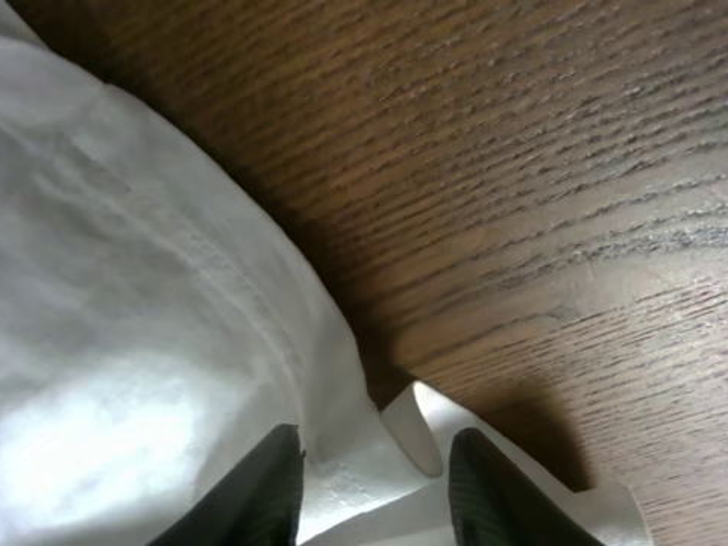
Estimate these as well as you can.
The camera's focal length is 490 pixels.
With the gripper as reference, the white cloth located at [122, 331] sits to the left.
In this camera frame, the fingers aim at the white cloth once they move up.
